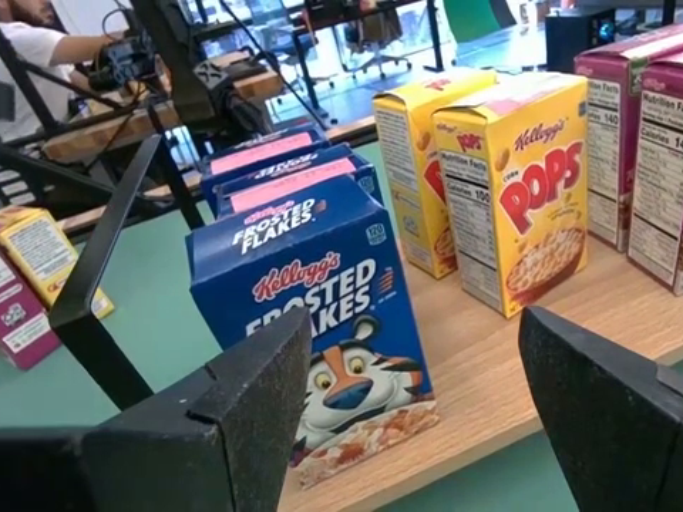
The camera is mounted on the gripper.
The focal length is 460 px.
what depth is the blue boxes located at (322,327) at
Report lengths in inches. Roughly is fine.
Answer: 7
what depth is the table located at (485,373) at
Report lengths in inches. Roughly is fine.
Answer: 9
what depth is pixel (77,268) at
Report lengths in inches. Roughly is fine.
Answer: 6
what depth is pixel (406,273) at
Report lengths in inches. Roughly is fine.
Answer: 13
